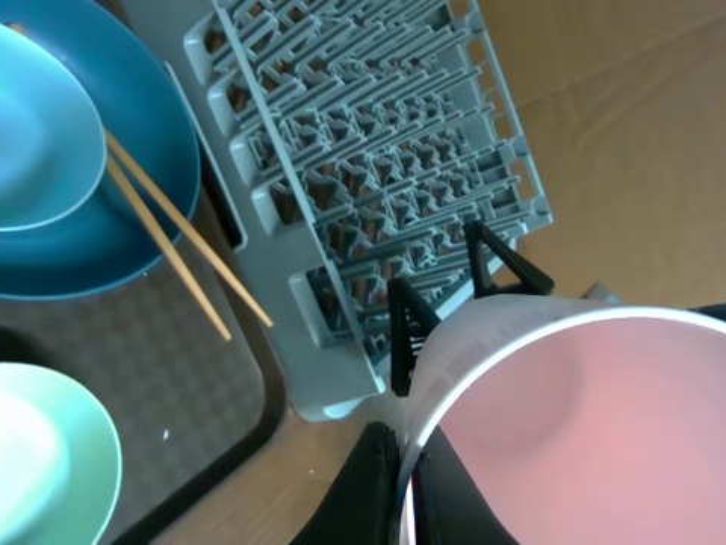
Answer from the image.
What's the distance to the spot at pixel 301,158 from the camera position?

19 inches

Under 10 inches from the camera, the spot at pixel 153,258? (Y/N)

N

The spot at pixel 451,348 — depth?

4 inches

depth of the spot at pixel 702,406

4 inches

